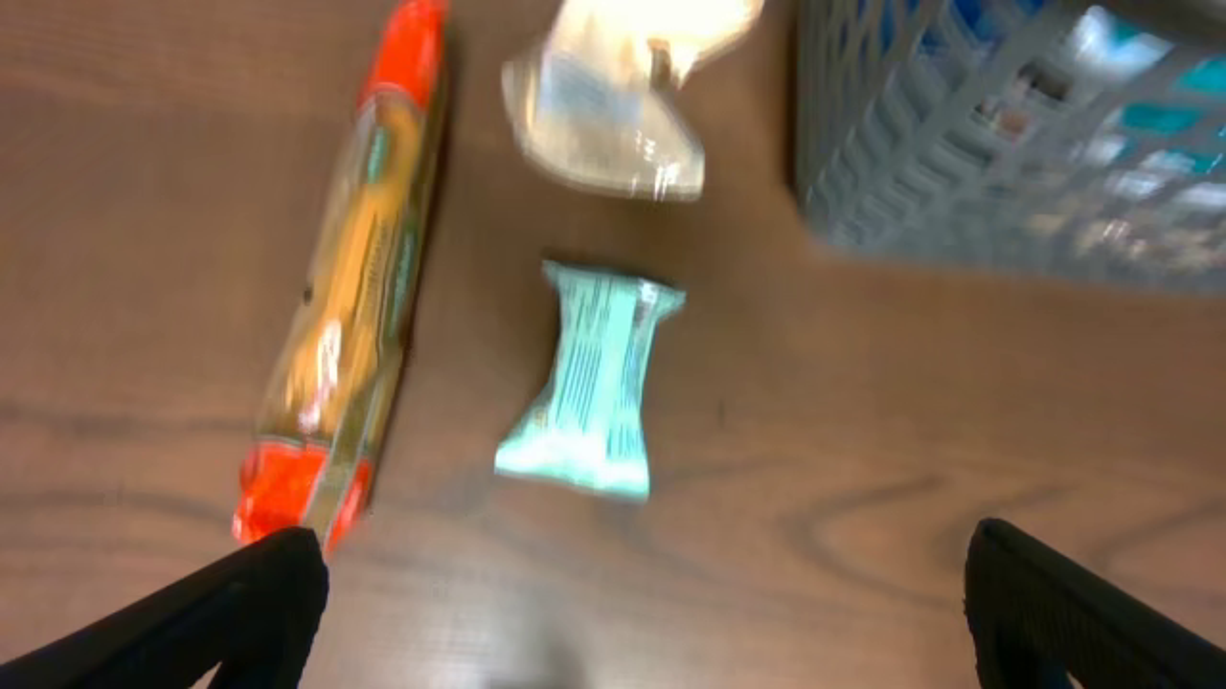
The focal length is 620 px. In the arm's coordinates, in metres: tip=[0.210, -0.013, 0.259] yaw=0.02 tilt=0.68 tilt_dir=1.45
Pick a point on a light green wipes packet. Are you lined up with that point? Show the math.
Light green wipes packet: at (577, 446)
Spot straight below the gripper: (558, 504)
Offset right in the image ≈ 0.009 m
Offset up in the image ≈ 0.032 m
Image right, in the arm's axes = (cos(yaw), sin(yaw)) = (cos(0.02), sin(0.02)) = (1.000, 0.020)
Image up, in the arm's axes = (-sin(yaw), cos(yaw)) = (-0.020, 1.000)
Move = offset right × image right + offset up × image up = 0.009 × (1.000, 0.020) + 0.032 × (-0.020, 1.000) = (0.008, 0.032) m
New position = tip + move = (0.210, -0.013) + (0.008, 0.032) = (0.218, 0.019) m
Length of the move = √(0.008² + 0.032²) = 0.033 m
Lined up (within 0.02 m)? 0.033 ≥ 0.02, so no
